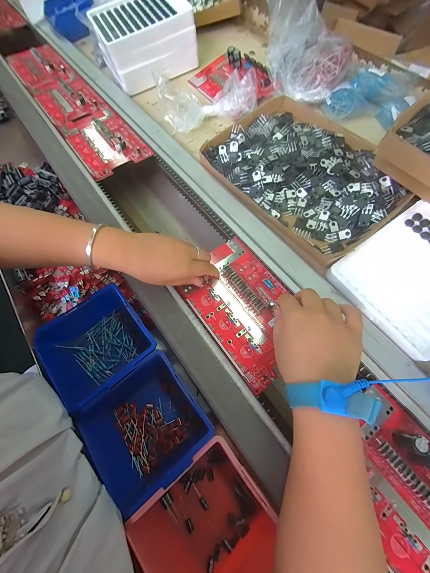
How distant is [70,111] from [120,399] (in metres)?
0.640

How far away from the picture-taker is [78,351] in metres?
0.333

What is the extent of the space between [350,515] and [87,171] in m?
0.594

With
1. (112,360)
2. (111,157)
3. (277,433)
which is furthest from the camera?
(111,157)

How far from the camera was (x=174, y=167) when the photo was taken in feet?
1.394

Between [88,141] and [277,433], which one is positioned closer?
[277,433]

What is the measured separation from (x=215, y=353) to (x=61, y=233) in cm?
23.2

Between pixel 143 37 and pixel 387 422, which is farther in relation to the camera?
pixel 143 37

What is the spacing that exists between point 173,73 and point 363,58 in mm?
415

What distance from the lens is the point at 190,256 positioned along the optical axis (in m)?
0.281

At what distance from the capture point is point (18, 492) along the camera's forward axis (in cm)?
17.0

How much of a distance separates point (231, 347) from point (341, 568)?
0.195 metres

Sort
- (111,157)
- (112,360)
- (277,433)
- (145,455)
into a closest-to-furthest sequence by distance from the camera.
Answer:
1. (277,433)
2. (145,455)
3. (112,360)
4. (111,157)

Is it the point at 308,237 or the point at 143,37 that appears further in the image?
the point at 143,37

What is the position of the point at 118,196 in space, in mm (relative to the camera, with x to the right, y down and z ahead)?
(-250, -233, 578)

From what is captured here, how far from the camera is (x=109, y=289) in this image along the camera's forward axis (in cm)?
31.8

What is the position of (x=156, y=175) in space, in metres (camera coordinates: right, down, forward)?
(-0.147, -0.280, 0.563)

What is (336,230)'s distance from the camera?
34.7 centimetres

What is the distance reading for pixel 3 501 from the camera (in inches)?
6.22

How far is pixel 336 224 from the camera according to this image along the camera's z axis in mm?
348

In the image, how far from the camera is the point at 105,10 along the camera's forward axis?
0.519 m

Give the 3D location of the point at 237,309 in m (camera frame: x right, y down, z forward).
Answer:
(0.032, 0.032, 0.315)

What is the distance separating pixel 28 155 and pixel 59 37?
0.418 meters
